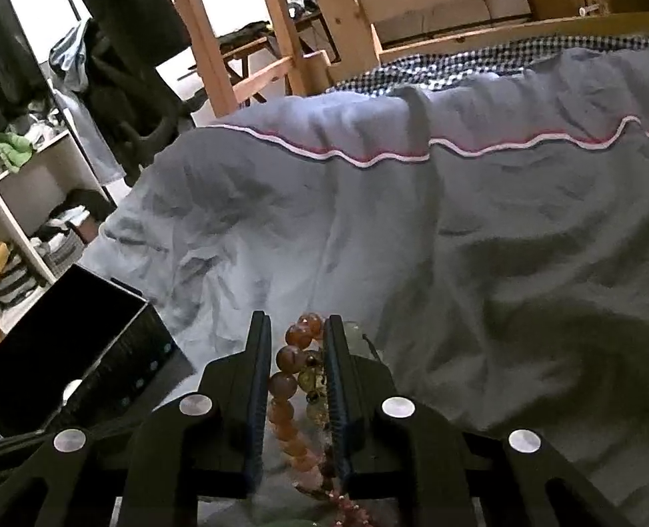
<question>Now find how far the surface at [571, 382] is from the surface at [302, 237]. In inches, please. Just the number.</question>
<answer>10.8</answer>
<question>Which object has the greater depth, the surface at [243, 147] or the surface at [302, 237]?</question>
<answer>surface at [243, 147]</answer>
<question>camera to the surface at [186, 117] distance pls
In inches, please. Just the number.</question>
<answer>56.4</answer>
